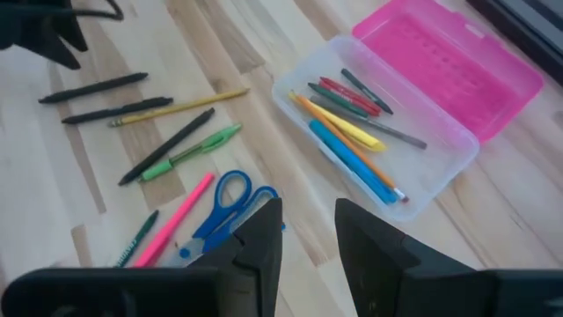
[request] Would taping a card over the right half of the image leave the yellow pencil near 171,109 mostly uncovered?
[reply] yes
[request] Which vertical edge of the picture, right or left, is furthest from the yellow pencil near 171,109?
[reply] right
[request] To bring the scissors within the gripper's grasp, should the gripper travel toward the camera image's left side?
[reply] yes
